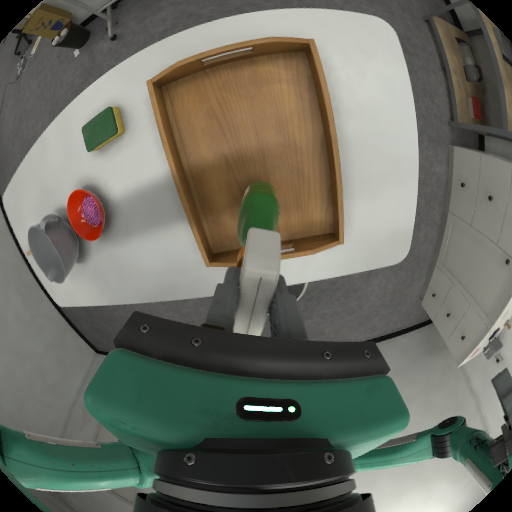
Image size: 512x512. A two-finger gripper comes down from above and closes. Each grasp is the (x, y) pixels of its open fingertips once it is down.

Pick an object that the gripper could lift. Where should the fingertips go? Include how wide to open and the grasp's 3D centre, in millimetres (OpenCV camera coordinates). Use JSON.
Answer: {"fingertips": [[108, 147], [118, 105]], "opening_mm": 90, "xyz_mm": [-288, -261, 271]}

